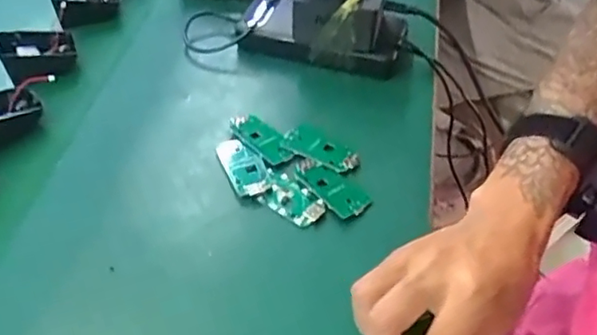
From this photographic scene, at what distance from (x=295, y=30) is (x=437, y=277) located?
292 millimetres

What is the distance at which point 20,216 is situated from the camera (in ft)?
1.472

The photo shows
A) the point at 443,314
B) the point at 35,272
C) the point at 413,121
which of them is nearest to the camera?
the point at 443,314

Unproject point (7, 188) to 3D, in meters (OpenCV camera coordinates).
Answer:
(-0.229, 0.017, 0.465)

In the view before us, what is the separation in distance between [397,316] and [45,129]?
359 mm

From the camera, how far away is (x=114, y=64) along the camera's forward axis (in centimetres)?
58.8

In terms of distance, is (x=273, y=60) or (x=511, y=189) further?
(x=273, y=60)

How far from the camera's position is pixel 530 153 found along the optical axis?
0.407 m

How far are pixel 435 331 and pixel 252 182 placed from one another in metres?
0.186

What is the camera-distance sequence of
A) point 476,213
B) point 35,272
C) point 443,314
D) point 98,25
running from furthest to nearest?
point 98,25 → point 35,272 → point 476,213 → point 443,314

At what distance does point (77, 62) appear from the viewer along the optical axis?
1.881ft

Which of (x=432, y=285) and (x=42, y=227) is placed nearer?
(x=432, y=285)

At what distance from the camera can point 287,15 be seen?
540 mm

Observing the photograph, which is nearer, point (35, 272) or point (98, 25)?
point (35, 272)

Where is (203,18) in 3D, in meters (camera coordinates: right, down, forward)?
(-0.095, -0.150, 0.597)

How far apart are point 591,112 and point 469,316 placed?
18.9 centimetres

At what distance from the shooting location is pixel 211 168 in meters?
0.491

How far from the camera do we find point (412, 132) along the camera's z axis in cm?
52.7

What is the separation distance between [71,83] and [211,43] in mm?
139

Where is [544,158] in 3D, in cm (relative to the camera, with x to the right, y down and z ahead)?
(16.6, -0.6, 39.8)

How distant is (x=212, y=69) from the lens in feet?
1.863

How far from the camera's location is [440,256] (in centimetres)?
34.2

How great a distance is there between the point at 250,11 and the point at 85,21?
0.565ft
